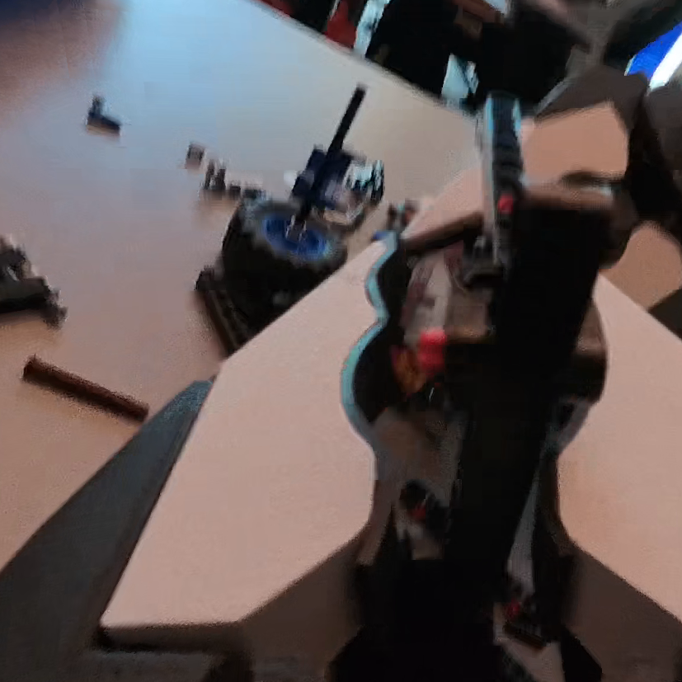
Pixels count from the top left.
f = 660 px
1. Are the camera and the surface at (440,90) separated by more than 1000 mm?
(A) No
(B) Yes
B
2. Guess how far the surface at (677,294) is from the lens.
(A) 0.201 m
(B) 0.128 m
A
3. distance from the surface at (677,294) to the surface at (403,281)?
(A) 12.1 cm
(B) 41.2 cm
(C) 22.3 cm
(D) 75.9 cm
A
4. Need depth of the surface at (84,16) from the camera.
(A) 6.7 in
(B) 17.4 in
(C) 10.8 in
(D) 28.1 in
B
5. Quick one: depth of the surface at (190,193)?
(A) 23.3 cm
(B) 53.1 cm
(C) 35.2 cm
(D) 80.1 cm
C
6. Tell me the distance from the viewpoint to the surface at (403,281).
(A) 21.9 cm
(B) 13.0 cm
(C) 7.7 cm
B
